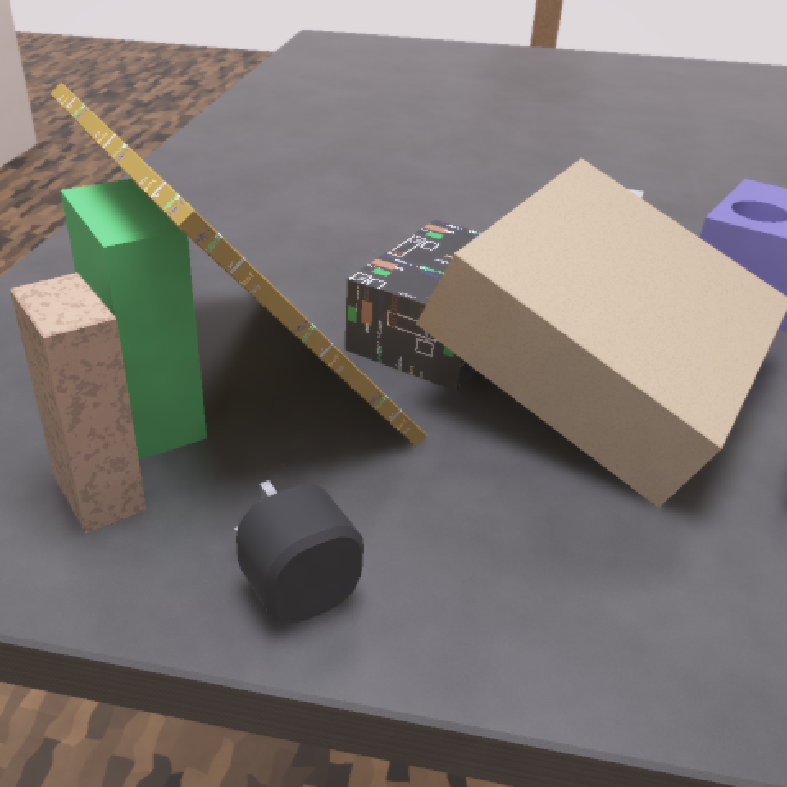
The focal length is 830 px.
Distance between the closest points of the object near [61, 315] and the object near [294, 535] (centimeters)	4.9 centimetres
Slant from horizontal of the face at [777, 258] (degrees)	90 degrees
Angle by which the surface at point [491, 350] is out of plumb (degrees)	0 degrees
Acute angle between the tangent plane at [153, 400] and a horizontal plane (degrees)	90 degrees
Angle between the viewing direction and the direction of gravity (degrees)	55 degrees
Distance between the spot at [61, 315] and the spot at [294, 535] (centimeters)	12.0 centimetres
